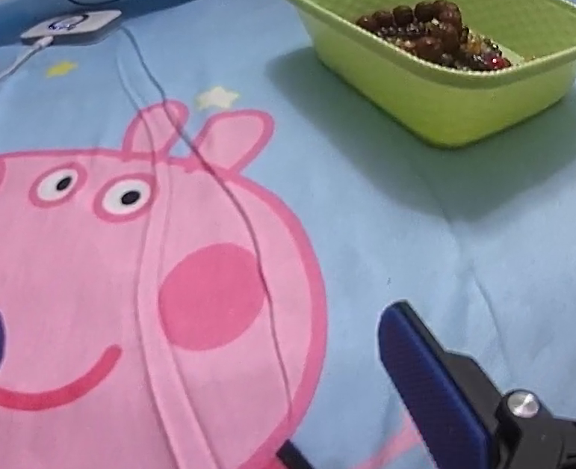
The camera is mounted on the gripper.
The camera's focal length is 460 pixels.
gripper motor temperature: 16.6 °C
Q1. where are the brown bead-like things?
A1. they're inside the green container.

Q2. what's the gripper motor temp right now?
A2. the gripper motor is at 16.6 °C.

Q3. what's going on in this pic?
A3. a gripper is over a blue cloth with a cartoon print, with a green container of brown and dark beady items at the top right and a small pale device with a cable at the top left.

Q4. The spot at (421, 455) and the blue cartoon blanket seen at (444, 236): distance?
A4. ~9.2 centimetres

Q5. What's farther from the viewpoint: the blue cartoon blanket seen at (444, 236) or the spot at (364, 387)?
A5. the blue cartoon blanket seen at (444, 236)

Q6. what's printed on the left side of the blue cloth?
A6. it's a big pink cartoon pig face with a smile and a darker pink cheek.

